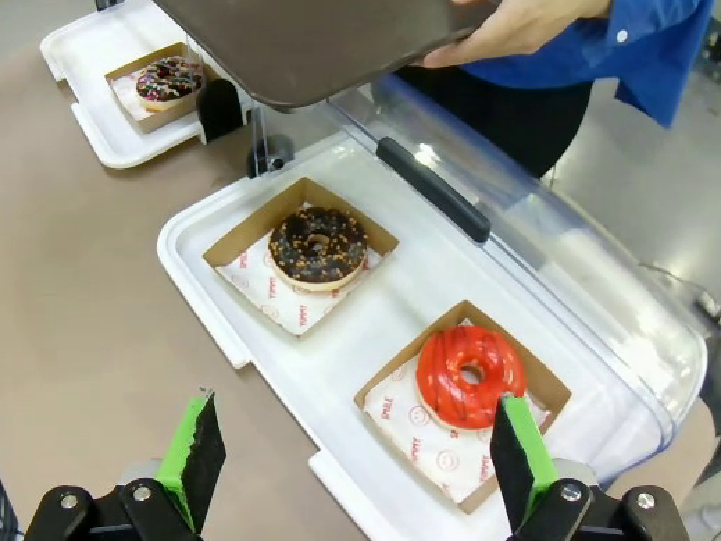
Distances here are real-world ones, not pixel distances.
Input: Based on this photo, what's the distance between the spot at pixel x=607, y=509 and the spot at pixel x=246, y=263? Answer in a sentence.
Output: The 3D distance between the spot at pixel x=607, y=509 and the spot at pixel x=246, y=263 comes to 43.6 centimeters.
Input: Which has more distance from the camera: the spot at pixel x=97, y=447 or the spot at pixel x=246, y=263? Answer in a sentence.
Output: Between the spot at pixel x=246, y=263 and the spot at pixel x=97, y=447, the one lying at greater depth is the spot at pixel x=246, y=263.
Input: How far off is the spot at pixel x=521, y=205 from the spot at pixel x=389, y=472? Answer in a sentence.
Output: Going straight from the spot at pixel x=389, y=472 to the spot at pixel x=521, y=205 covers 23.3 centimeters.
Input: how far away is the spot at pixel x=389, y=472 from the camera in this shot
Answer in a sentence.
Output: The camera sees the spot at pixel x=389, y=472 at a depth of 38.6 centimeters.
